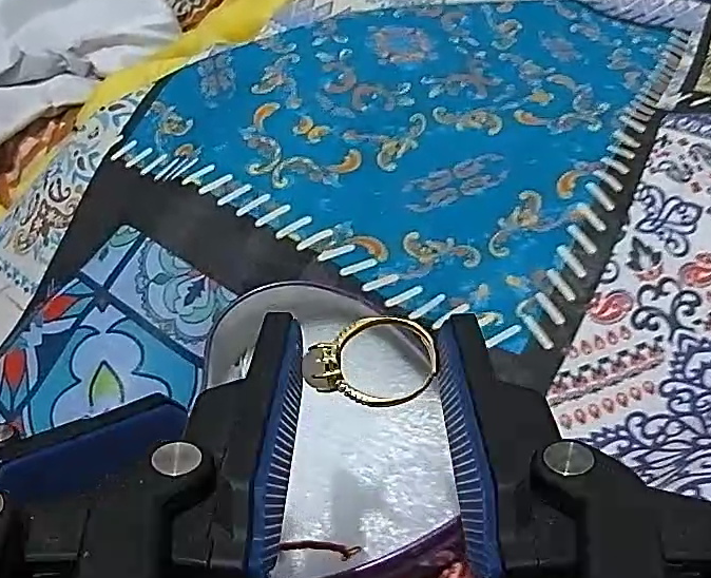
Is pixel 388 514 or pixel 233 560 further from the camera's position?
pixel 388 514

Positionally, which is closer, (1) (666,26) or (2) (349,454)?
(2) (349,454)

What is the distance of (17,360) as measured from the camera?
0.246 meters

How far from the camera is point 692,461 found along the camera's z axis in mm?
160

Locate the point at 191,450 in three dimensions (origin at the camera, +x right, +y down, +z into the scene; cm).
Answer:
(-2.0, 2.1, 7.9)

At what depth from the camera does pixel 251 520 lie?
72 mm

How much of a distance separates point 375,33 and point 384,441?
0.221m

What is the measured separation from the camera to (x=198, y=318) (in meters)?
0.243

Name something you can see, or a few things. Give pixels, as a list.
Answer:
- gold ring [377, 362]

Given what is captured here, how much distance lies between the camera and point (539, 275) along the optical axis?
23.1 centimetres

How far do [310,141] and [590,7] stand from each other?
220 millimetres

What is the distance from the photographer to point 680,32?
0.335 m

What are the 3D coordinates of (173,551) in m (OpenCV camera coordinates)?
(-0.020, 0.030, 0.068)

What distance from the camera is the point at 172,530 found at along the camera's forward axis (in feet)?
0.229

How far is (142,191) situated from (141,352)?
79 millimetres

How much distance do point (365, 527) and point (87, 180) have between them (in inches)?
8.77

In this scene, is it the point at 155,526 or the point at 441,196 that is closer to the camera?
the point at 155,526

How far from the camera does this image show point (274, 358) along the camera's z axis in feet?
0.335
